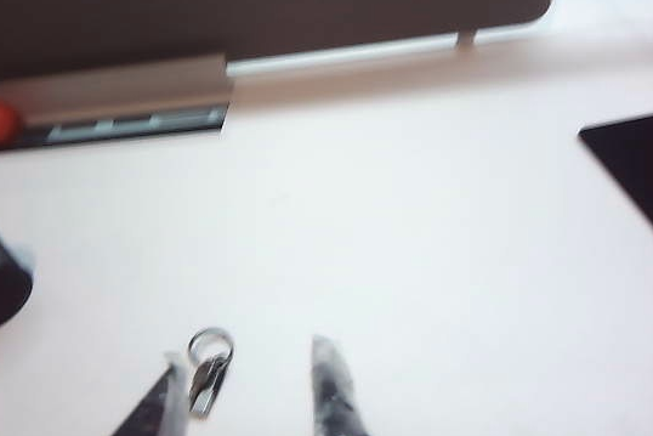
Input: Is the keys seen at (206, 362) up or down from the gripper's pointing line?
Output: Down
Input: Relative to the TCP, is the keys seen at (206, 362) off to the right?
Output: No
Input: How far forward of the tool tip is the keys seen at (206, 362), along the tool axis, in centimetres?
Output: 22.5 centimeters
